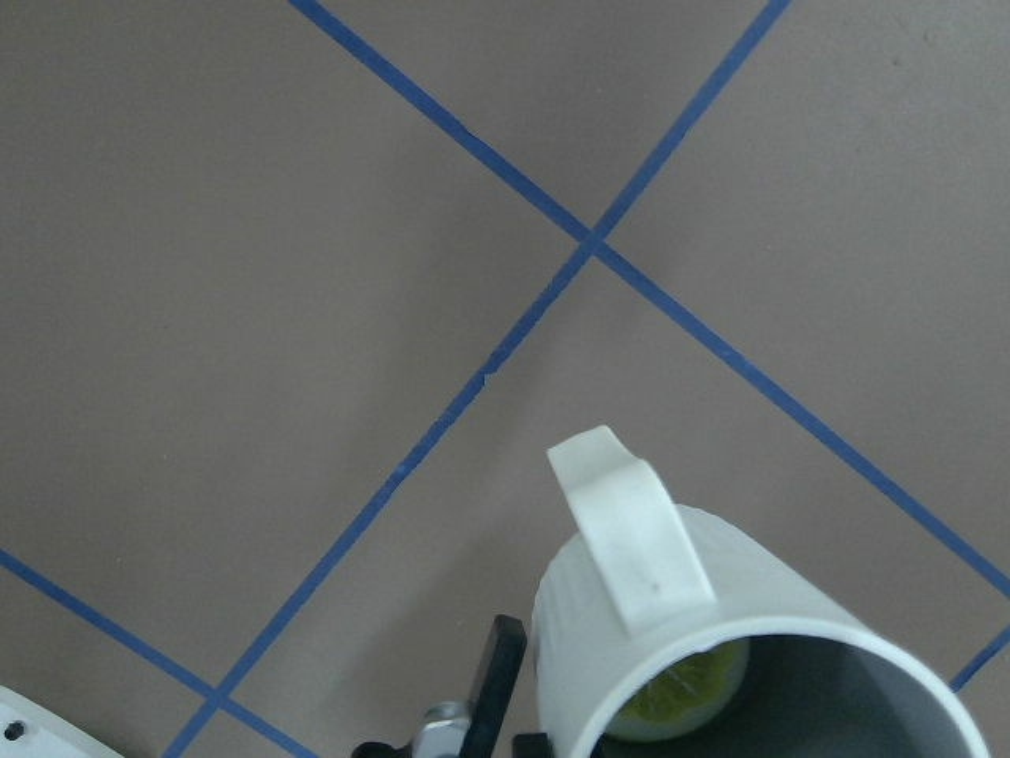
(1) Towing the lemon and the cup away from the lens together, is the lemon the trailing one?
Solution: no
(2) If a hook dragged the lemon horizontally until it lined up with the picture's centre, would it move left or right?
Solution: left
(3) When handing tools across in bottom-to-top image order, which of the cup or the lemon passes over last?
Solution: the cup
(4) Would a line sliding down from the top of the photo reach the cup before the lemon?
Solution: yes
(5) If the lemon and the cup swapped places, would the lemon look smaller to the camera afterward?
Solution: no
